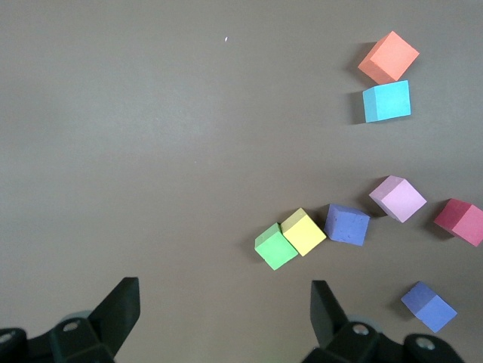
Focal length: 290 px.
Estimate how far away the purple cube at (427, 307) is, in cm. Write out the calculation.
True size ~ 5.9 cm
Edge pixels: (418, 318), (438, 296)
Size in the image = sqrt((438 - 418)**2 + (318 - 296)**2) = 30 px
Distance from the camera = focal length * true size / size in the image = 290 * 5.9 / 30 = 57.0 cm
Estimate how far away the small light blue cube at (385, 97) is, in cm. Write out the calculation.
True size ~ 5.9 cm
Edge pixels: (383, 85), (390, 117)
Size in the image = sqrt((390 - 383)**2 + (117 - 85)**2) = 33 px
Distance from the camera = focal length * true size / size in the image = 290 * 5.9 / 33 = 51.8 cm
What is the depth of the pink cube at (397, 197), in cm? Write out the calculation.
True size ~ 8.0 cm
Edge pixels: (383, 182), (412, 213)
Size in the image = sqrt((412 - 383)**2 + (213 - 182)**2) = 42 px
Distance from the camera = focal length * true size / size in the image = 290 * 8.0 / 42 = 55.2 cm
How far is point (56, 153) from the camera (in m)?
0.609
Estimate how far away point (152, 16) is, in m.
0.562
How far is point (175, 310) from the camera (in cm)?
65.6
